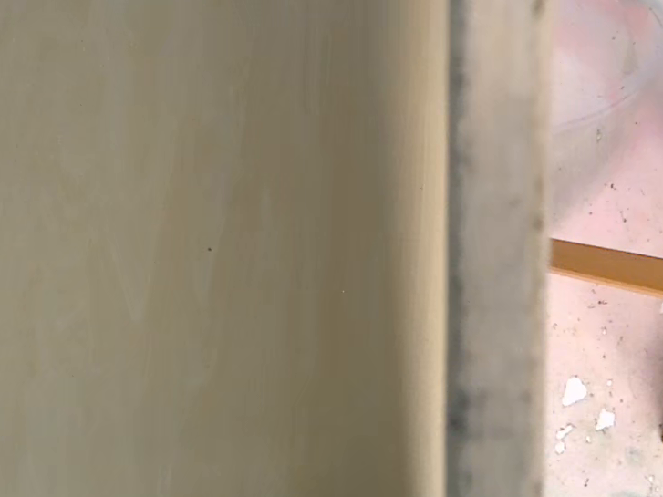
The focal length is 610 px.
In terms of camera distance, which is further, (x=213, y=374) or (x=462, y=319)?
(x=213, y=374)

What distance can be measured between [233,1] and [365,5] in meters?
0.076

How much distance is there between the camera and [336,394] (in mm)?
380

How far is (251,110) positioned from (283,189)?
45 mm

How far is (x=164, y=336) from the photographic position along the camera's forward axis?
36.3cm

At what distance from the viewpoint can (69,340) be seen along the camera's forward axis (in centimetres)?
35.6

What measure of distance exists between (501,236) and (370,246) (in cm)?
32.3

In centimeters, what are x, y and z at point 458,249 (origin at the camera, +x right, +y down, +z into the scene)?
(1.3, 0.0, 5.9)

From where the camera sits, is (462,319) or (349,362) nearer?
(462,319)

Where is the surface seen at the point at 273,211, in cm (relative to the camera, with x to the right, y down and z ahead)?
(-3.0, -2.1, 36.9)

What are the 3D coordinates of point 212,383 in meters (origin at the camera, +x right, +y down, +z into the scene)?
(-0.060, 0.068, 0.368)

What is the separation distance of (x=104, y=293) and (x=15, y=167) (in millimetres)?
72

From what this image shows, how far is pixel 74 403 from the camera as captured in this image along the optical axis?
0.357 meters

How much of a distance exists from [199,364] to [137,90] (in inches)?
5.59

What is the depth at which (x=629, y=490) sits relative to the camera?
434 mm

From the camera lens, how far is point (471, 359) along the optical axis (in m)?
0.060

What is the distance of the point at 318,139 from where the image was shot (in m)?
0.372

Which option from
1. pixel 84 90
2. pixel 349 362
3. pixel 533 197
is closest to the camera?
pixel 533 197

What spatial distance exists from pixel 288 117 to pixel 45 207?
128mm

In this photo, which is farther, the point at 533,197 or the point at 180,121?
the point at 180,121

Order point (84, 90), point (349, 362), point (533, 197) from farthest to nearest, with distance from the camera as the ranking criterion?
point (349, 362) → point (84, 90) → point (533, 197)

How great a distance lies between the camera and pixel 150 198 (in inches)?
14.12

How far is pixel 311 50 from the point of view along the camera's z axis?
14.57 inches
